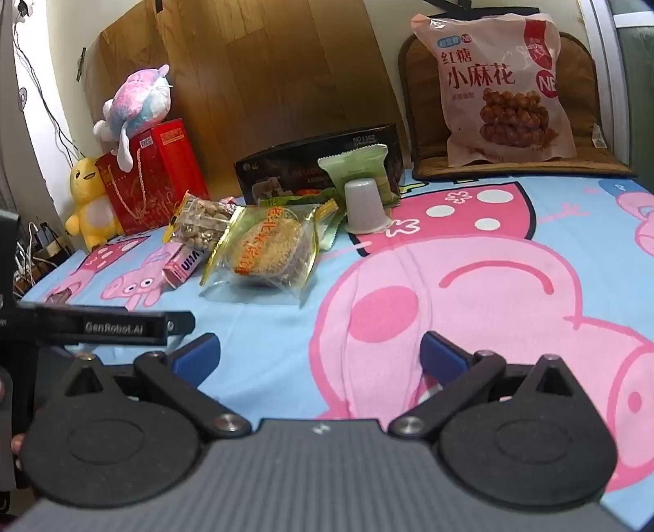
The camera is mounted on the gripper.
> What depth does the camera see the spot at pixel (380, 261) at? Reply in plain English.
It's about 22.8 centimeters away.
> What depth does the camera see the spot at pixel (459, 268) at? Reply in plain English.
It's about 19.2 centimeters away.
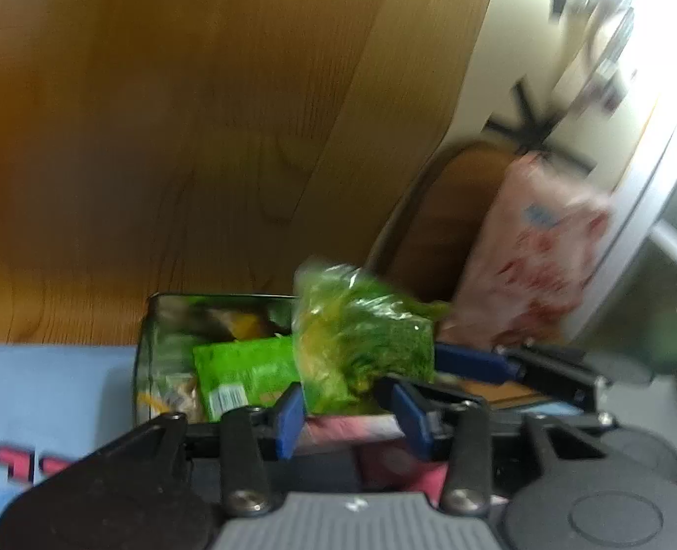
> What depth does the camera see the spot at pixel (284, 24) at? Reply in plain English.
It's about 18.9 centimeters away.
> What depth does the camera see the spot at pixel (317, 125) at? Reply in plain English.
It's about 24.2 centimeters away.
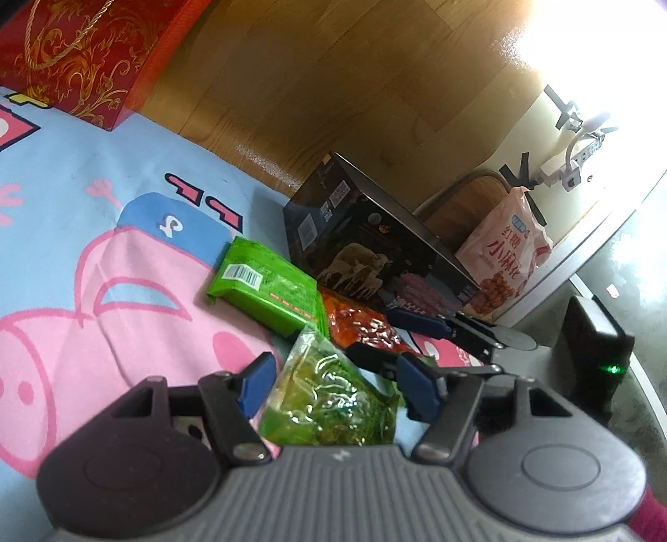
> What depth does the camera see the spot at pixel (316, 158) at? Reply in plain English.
It's about 37.9 centimeters away.
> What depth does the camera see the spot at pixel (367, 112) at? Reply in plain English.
It's about 34.3 centimeters away.
